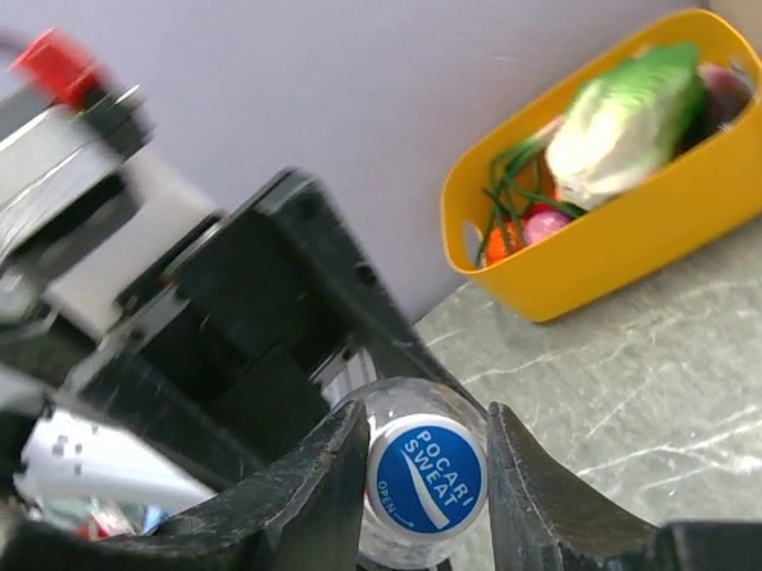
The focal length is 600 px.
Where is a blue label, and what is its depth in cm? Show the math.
Location: (428, 480)
Edges: (420, 531), (439, 427)
Span in pixels = sqrt((439 - 420)^2 + (531 - 427)^2) = 106 px
Actual span: about 2.2 cm
Distance = focal length * actual span / span in pixels = 600 * 2.2 / 106 = 12.5 cm
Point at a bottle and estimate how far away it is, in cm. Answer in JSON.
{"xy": [428, 434], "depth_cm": 12.7}
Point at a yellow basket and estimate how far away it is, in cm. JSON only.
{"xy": [723, 182], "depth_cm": 49.0}
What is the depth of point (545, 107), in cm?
65.0
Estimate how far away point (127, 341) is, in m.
0.201
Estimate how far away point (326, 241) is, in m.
0.220
